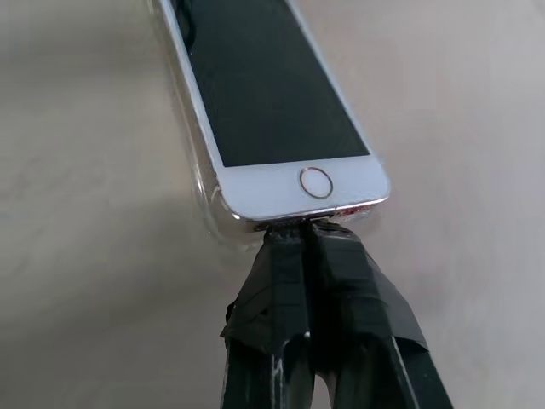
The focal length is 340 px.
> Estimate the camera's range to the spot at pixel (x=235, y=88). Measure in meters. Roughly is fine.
0.11
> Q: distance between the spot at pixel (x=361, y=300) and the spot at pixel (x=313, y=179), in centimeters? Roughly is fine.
4
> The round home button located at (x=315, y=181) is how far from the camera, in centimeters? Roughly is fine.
10
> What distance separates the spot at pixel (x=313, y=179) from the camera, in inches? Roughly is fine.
4
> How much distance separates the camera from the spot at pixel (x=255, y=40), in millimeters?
119
